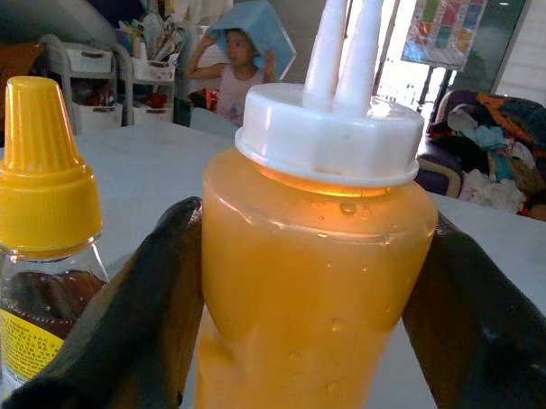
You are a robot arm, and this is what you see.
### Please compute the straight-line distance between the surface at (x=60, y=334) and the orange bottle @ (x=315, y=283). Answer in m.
0.110 m

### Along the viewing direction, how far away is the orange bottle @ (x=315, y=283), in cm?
6.4 cm

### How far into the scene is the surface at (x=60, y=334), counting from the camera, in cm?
13.0 cm

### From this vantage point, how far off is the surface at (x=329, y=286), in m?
0.064 m

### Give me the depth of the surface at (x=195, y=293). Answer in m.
0.076 m

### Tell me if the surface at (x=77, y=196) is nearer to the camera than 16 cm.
Yes

